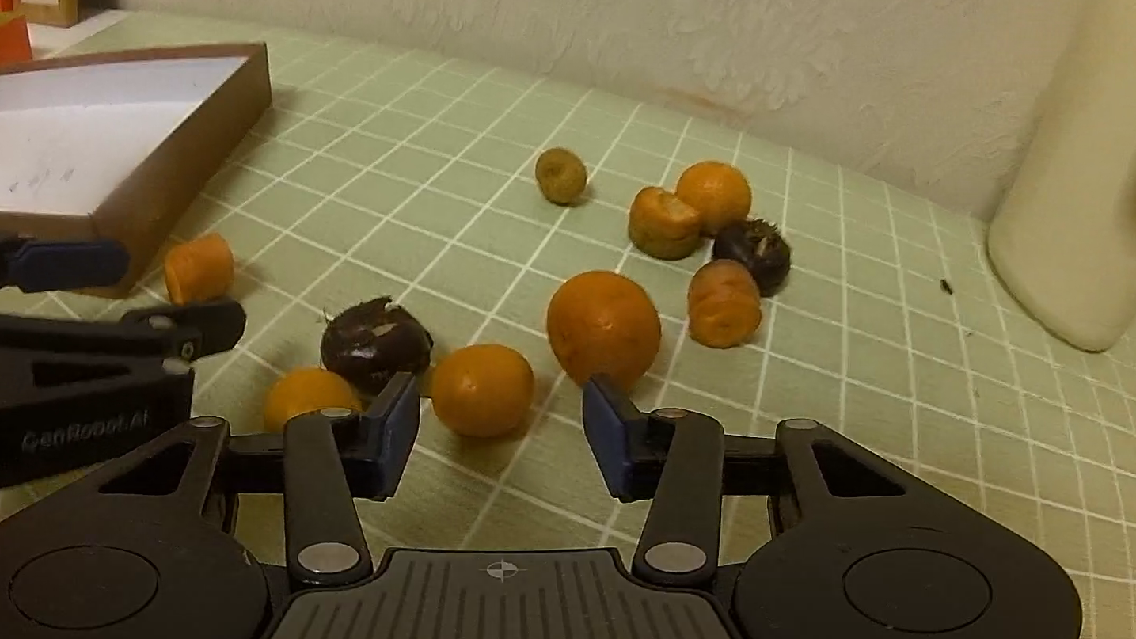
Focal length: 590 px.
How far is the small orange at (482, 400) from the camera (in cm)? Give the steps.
Real size ≈ 3.1 cm
Edge pixels: (482, 344), (482, 439)
Size in the image = 439 − 344 = 95 px
Depth = focal length × real size ÷ size in the image = 590 × 3.1 ÷ 95 = 19.3 cm
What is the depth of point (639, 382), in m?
0.22
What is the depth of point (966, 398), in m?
0.21
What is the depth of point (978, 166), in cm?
33.6
